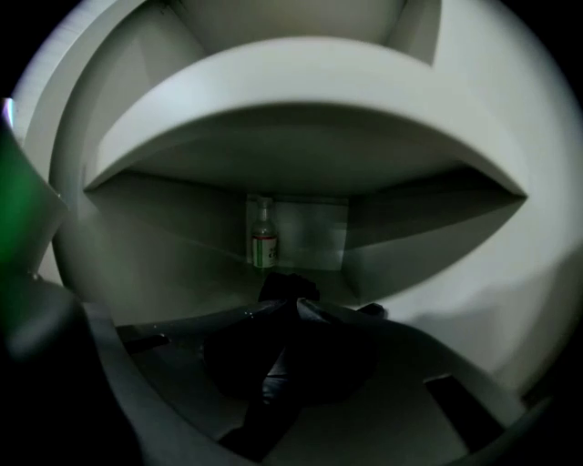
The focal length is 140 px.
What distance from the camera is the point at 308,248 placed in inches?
14.93

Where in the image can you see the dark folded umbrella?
(290, 287)

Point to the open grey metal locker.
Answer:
(164,246)

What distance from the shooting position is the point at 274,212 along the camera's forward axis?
0.368 m

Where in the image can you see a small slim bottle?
(263, 238)

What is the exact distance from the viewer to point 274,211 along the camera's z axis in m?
0.367

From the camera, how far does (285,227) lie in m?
0.374
